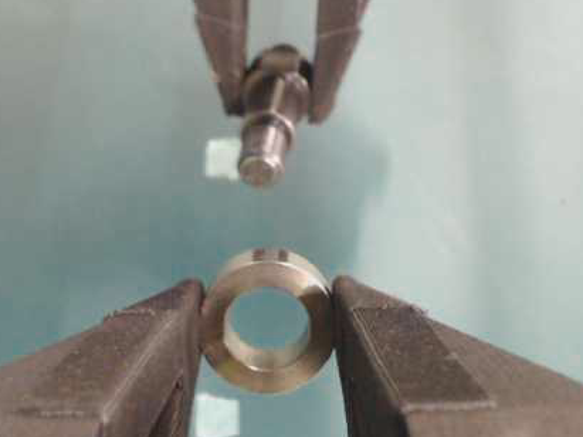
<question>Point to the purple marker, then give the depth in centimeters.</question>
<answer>No purple marker in view</answer>
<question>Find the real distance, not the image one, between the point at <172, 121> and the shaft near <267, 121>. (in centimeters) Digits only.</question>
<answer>10.6</answer>
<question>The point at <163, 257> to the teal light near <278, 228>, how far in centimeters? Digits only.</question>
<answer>No teal light visible</answer>
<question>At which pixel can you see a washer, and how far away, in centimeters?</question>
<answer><270, 366>, 16.0 cm</answer>
